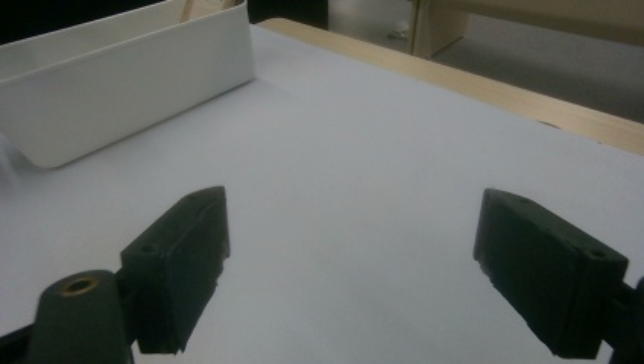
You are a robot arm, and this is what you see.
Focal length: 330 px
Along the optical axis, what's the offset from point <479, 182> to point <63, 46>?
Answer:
7.1 cm
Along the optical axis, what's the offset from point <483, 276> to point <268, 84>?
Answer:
20.8 cm
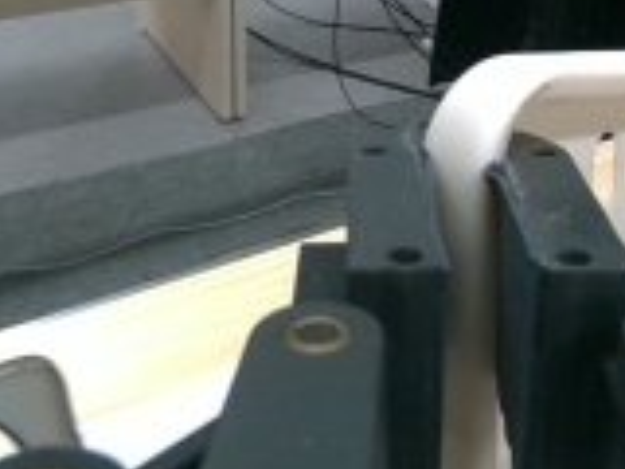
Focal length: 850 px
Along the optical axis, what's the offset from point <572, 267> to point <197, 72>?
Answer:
191.8 cm
